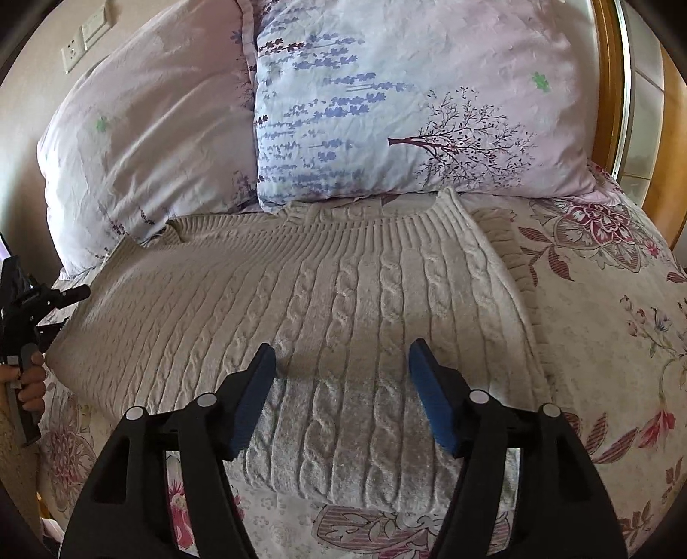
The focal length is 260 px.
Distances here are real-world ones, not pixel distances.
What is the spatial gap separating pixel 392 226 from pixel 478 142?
115mm

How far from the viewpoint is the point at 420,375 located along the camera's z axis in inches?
3.87

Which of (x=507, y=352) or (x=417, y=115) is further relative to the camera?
(x=417, y=115)

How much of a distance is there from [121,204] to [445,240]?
386 millimetres

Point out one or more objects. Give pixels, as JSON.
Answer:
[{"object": "floral bedspread", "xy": [601, 327]}, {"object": "cream cable-knit sweater", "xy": [343, 309]}]

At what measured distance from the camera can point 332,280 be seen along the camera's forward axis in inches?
6.60

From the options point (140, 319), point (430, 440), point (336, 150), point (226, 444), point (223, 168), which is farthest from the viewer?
point (223, 168)

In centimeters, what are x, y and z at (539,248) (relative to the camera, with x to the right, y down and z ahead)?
(17.1, -2.8, 18.2)

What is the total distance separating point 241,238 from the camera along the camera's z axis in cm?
26.0

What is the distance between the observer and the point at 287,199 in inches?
10.72

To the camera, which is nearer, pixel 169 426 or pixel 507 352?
pixel 169 426

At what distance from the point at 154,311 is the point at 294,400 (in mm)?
146

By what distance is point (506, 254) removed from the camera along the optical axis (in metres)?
0.161

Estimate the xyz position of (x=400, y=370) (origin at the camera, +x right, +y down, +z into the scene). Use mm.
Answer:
(26, 41, 113)

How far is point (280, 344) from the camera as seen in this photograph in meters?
0.134

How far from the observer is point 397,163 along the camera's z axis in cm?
22.3

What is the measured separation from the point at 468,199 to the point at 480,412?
0.231 meters

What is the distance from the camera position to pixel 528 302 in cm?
14.3
